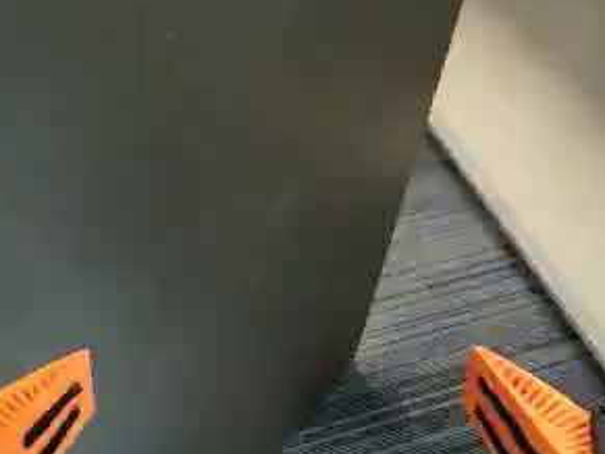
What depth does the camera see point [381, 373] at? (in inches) 41.2 inches
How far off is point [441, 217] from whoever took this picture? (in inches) 52.9 inches
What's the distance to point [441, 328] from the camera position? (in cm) 112.8 centimeters
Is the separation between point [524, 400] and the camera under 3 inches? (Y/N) N
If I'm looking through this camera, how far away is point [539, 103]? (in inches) 46.5 inches
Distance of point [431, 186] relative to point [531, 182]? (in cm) 26.3 centimeters
